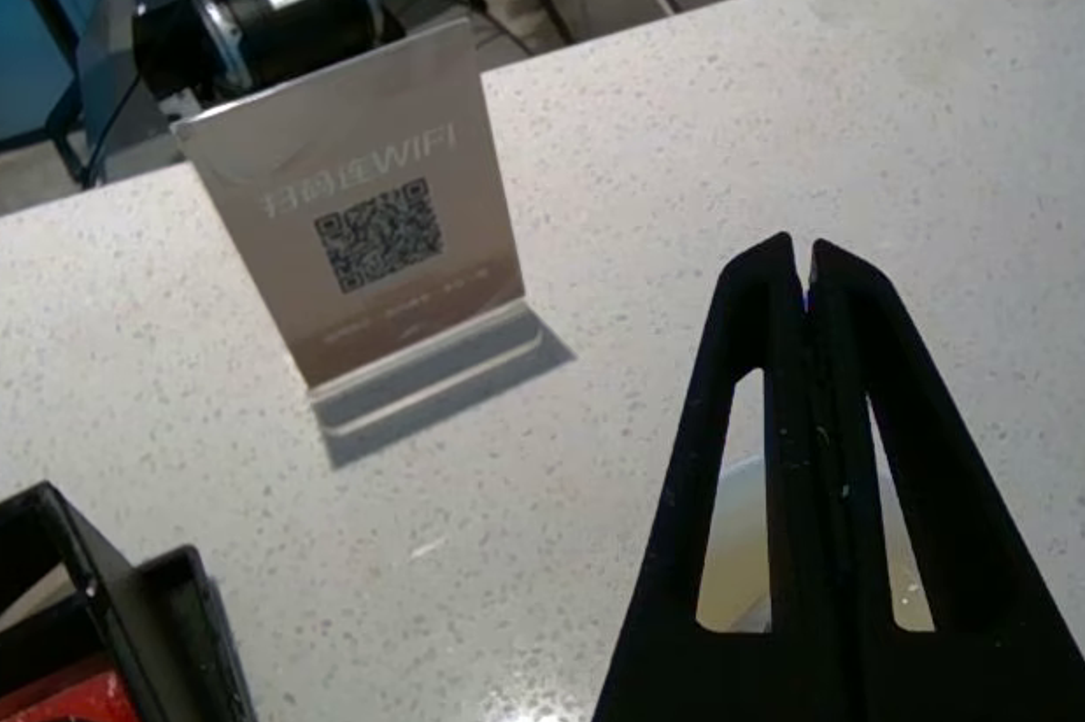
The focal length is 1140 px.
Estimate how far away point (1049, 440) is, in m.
0.480
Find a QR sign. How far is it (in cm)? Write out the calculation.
Position in the image: (379, 233)
Endpoints: (329, 257), (435, 216)
Span in pixels = sqrt((435 - 329)^2 + (257 - 216)^2) = 114 px
Real span ≈ 4.3 cm
Distance from the camera = focal length * real span / span in pixels = 1140 * 4.3 / 114 = 43.0 cm
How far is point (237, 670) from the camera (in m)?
0.421
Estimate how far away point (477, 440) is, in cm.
47.8
